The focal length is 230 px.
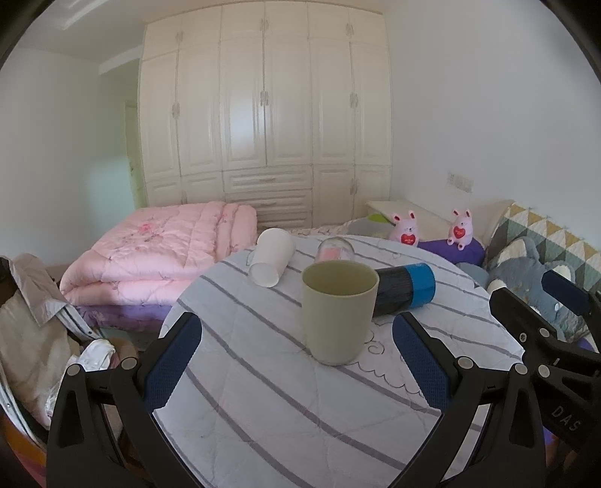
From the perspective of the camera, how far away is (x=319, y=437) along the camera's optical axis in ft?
0.51

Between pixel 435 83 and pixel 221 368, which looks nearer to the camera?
pixel 221 368

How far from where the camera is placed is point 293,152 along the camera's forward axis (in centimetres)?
191.4

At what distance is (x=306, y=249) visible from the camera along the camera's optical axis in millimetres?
501

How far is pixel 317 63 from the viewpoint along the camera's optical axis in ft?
5.15

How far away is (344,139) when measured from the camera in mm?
1910

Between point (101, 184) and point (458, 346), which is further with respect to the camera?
point (101, 184)

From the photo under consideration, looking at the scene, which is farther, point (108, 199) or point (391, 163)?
point (108, 199)

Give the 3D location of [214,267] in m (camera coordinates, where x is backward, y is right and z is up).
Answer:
(-0.440, -0.161, -0.039)

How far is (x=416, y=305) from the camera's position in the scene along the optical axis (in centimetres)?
29.6

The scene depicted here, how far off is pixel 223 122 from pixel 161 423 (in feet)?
6.79

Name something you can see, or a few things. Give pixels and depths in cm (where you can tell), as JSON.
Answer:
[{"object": "white cup", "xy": [272, 263], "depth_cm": 36.3}, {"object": "round table", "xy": [263, 405], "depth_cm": 18.7}, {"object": "chair", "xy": [34, 319]}, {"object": "folded pink quilt", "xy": [158, 252], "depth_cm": 83.3}, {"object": "pale green cup", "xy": [338, 312], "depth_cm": 19.8}]

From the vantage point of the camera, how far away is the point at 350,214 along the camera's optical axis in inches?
87.11

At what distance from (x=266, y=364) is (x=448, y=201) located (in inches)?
63.10

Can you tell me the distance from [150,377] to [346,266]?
0.708ft

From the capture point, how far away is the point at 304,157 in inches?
76.66

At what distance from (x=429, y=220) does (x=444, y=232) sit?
21.8 centimetres

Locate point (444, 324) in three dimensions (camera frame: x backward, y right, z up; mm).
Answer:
(-271, 216, -112)
